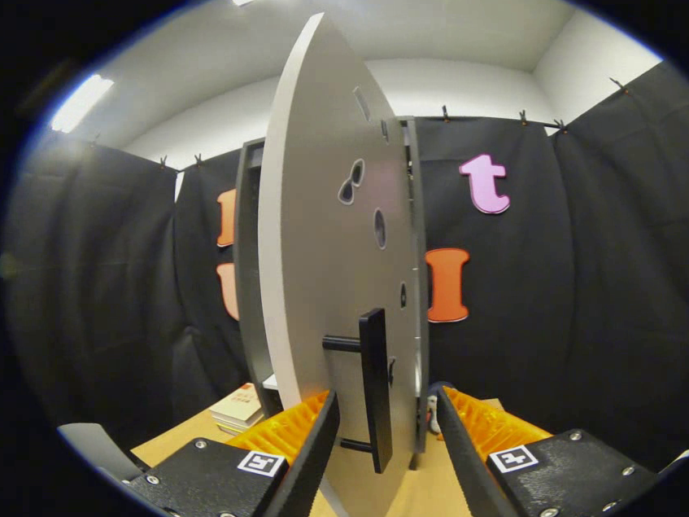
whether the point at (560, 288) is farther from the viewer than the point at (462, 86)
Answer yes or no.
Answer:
No.
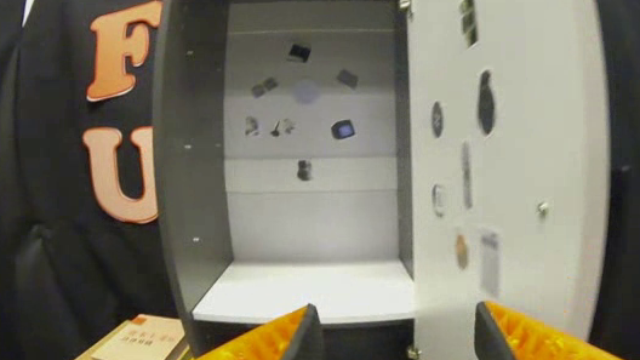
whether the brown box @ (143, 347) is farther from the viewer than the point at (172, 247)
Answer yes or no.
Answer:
Yes.
